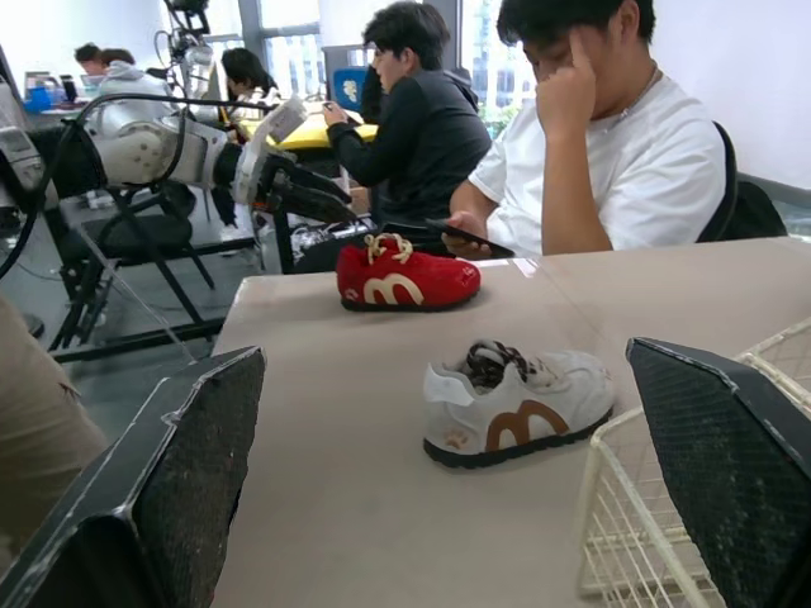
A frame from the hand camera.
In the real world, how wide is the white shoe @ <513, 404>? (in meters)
0.069 meters
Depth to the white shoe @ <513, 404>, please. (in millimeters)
316 millimeters
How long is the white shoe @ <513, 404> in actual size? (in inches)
5.0 inches
